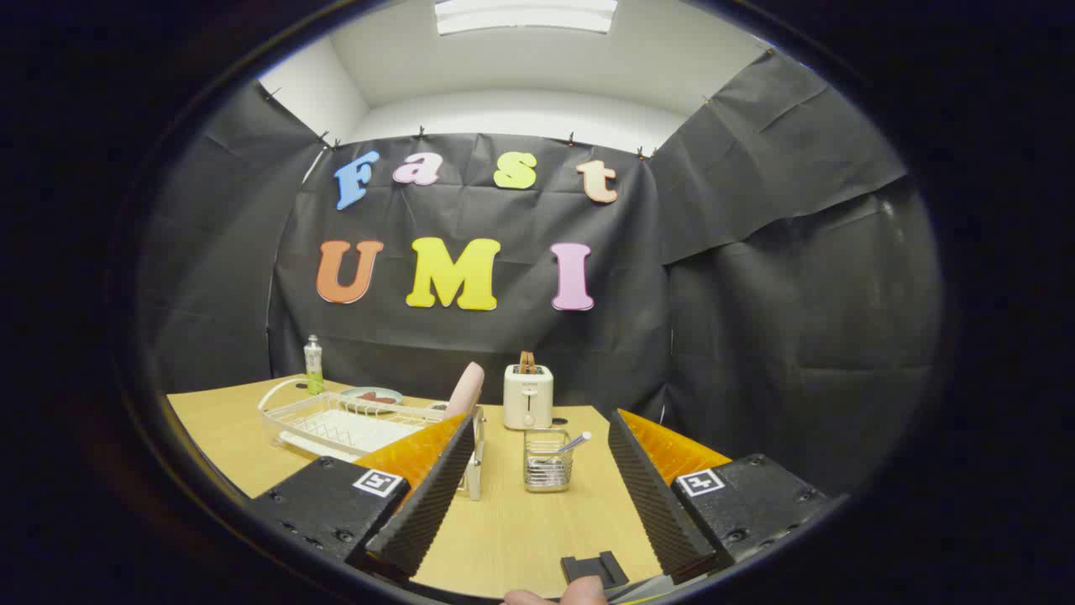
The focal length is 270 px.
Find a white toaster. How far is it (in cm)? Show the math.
Pixel: (527, 397)
Edges: (503, 396), (552, 398)
Span in the image = √((552 - 503)² + (398 - 396)²) = 49 px
Physical span ≈ 12.0 cm
Distance = focal length × physical span / span in the image = 270 × 12.0 / 49 = 66.1 cm
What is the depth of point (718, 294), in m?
0.780
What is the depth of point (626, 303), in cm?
105.4
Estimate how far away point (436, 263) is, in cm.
95.3
